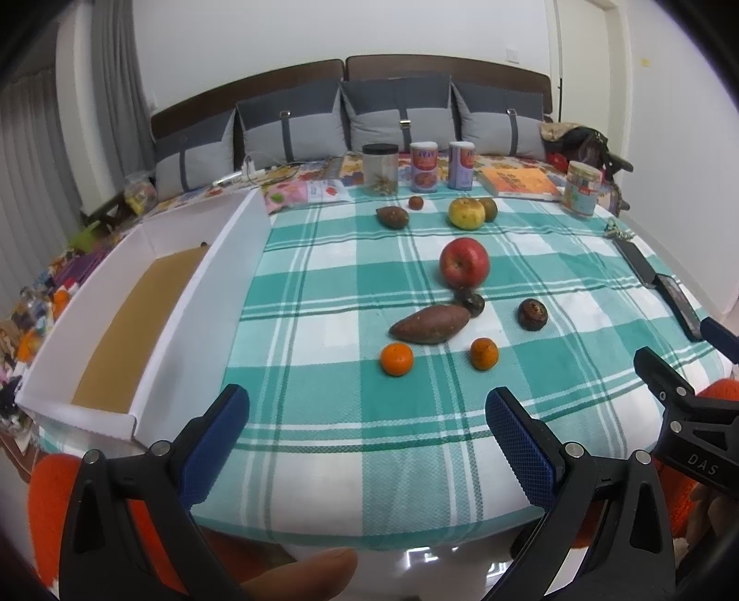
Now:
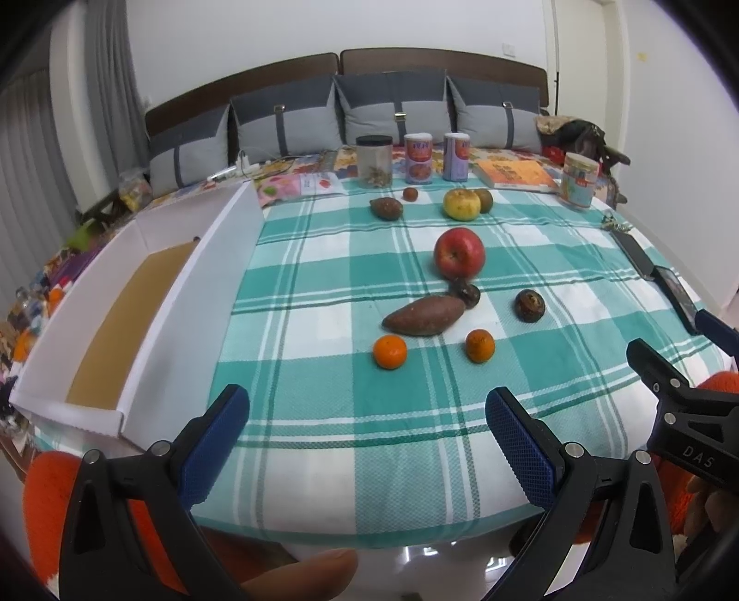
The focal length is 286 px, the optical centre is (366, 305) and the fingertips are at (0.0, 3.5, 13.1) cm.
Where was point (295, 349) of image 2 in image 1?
[302, 355]
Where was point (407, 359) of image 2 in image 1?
[413, 366]
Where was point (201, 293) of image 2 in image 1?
[211, 300]
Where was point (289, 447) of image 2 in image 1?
[298, 451]
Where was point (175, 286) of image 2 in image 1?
[186, 292]
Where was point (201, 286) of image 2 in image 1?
[210, 293]
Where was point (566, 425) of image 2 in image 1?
[567, 430]
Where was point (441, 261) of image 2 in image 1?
[447, 270]
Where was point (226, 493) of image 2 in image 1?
[230, 494]
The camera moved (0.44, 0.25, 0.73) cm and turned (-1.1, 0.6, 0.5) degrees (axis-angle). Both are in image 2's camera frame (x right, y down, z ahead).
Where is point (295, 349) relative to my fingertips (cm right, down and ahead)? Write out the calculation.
Match in image 1: (302, 355)
Lens distortion: small
Without the rotation = (302, 355) rotated by (1.1, -0.6, -0.5) degrees = (299, 350)
Shift in x = 299 - 295 = 4 px, too small to triangulate
Depth ~ 29.9 cm
Right of the camera ~ -7.6 cm
Down from the camera ~ 4.7 cm
From the fingertips = (right, down, depth) - fingertips = (-7.6, 4.7, 29.9) - (0.0, 3.5, 13.1) = (-7.6, 1.2, 16.8) cm
Between the fingers? no
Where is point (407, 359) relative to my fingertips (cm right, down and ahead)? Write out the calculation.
Match in image 1: (413, 366)
Lens distortion: small
Without the rotation = (413, 366) rotated by (1.1, -0.6, -0.5) degrees = (410, 360)
Shift in x = 410 - 407 = 3 px, too small to triangulate
Depth ~ 27.8 cm
Right of the camera = (x - centre x) * depth / focal length = (407 - 366) * 27.8 / 286 = 4.0 cm
Down from the camera = (y - centre y) * depth / focal length = (359 - 305) * 27.8 / 286 = 5.2 cm
From the fingertips = (right, down, depth) - fingertips = (4.0, 5.2, 27.8) - (0.0, 3.5, 13.1) = (4.0, 1.7, 14.7) cm
Between the fingers? no
